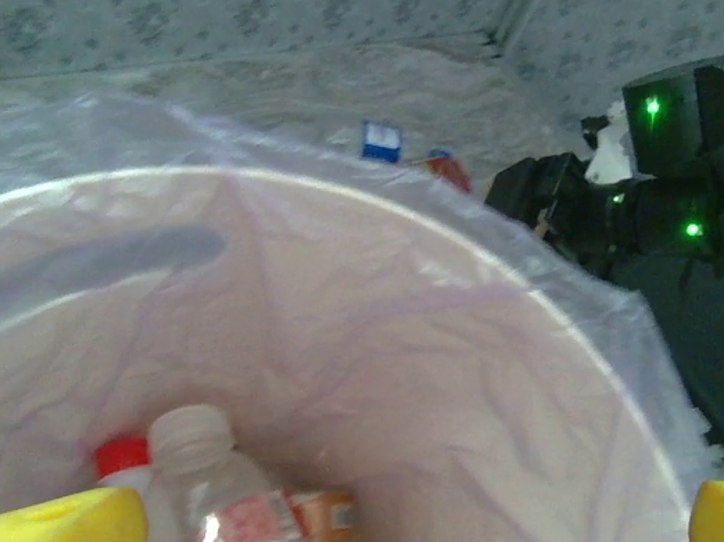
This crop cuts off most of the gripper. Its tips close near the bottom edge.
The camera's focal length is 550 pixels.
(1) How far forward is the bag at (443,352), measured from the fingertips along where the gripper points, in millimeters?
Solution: about 137mm
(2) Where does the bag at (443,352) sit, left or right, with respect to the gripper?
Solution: right
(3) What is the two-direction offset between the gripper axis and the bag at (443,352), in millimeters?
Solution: 12mm to the right, then 46mm down
